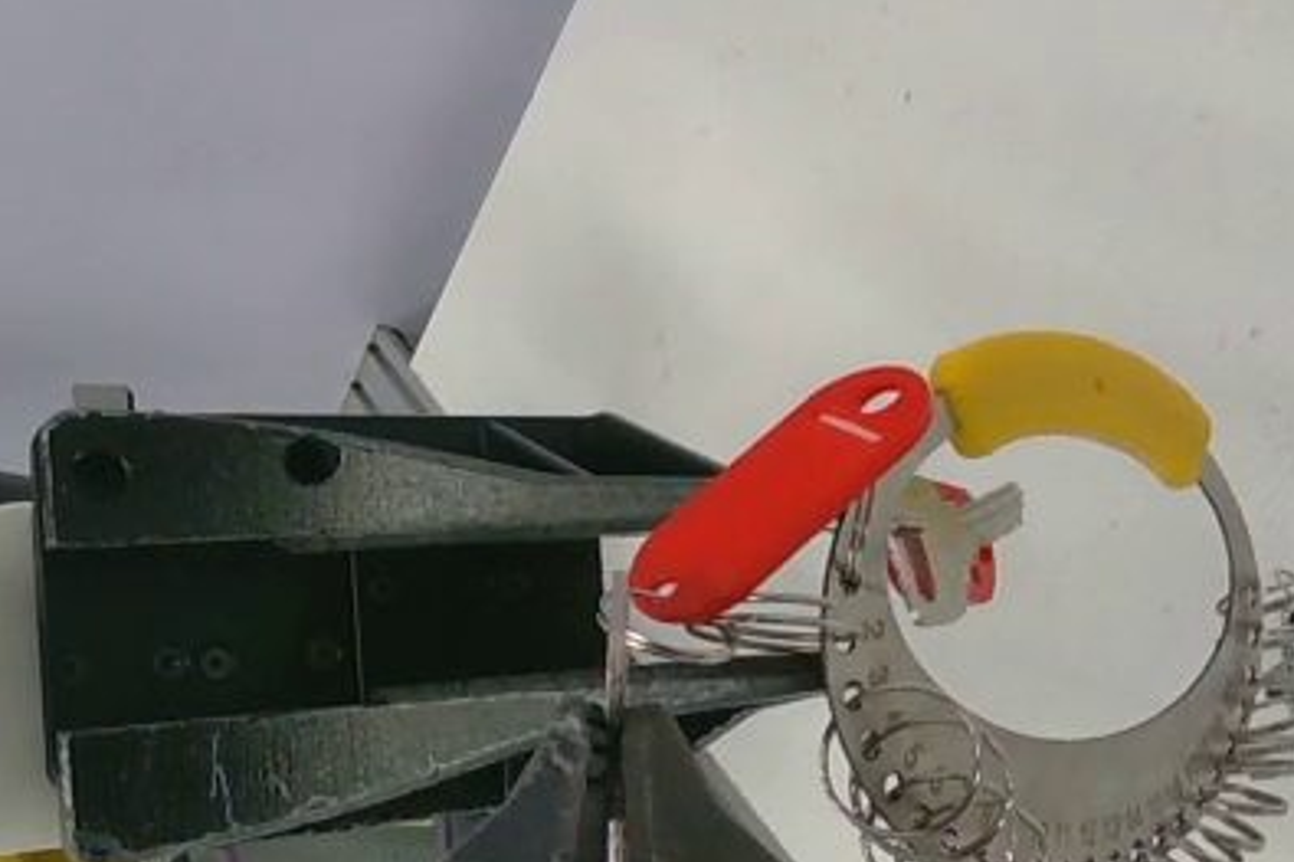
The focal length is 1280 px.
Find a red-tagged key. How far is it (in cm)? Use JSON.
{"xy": [833, 447], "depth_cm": 17.2}
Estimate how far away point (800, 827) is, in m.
0.511
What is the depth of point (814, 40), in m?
0.577
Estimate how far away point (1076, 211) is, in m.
0.455
